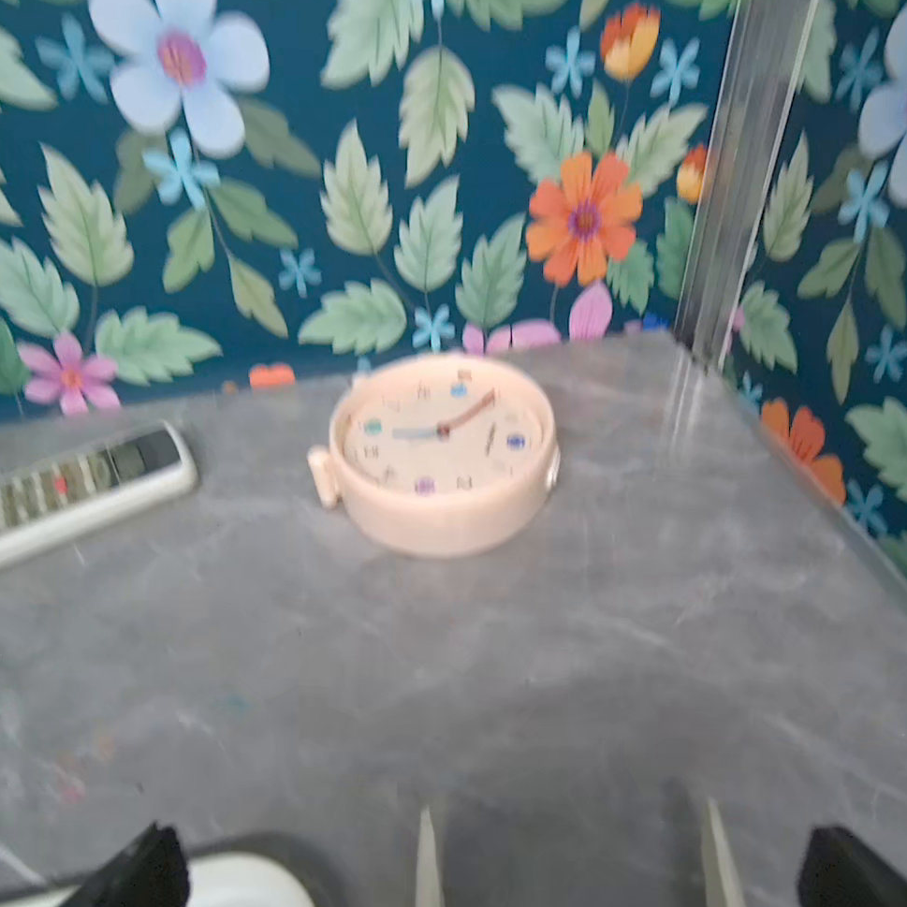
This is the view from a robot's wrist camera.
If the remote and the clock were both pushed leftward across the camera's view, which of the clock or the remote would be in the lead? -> the remote
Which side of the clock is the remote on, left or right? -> left
